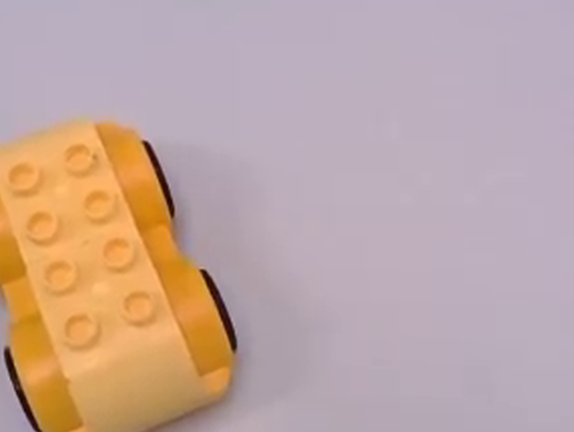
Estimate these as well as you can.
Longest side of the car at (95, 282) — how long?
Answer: It's 9 cm long.
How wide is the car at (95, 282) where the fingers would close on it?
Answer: Best guess: 5 cm.
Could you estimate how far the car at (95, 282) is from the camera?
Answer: Estimated at 21 cm.
